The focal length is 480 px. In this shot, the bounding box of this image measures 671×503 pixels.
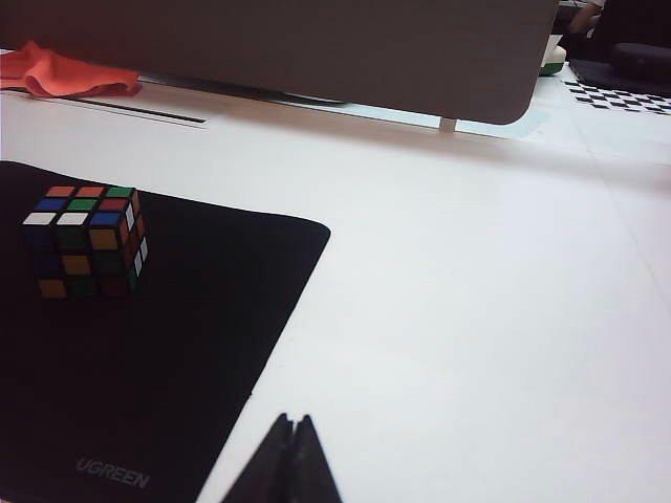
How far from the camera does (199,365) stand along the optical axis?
0.926ft

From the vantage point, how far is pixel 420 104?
2.211 feet

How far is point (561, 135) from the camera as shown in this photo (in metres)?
0.718

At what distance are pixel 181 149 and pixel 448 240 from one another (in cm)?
32.9

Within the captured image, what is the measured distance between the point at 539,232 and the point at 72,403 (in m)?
0.404

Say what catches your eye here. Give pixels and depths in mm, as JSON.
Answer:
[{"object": "cube", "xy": [86, 239], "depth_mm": 298}]

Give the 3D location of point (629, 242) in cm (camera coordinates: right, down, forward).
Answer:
(27.6, -0.7, 45.9)

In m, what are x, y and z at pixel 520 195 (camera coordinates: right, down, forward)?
(0.198, -0.060, 0.528)

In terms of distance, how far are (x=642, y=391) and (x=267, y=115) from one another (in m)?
0.564

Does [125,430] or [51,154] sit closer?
[125,430]

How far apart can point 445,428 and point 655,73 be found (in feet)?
3.570

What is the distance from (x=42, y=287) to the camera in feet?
1.027

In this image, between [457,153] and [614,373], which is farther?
[457,153]

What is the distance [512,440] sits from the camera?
0.260 metres

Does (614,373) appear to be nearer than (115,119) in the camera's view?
Yes

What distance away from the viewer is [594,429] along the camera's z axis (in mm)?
271

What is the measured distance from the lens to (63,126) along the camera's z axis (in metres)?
0.589

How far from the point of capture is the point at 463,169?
58.0cm
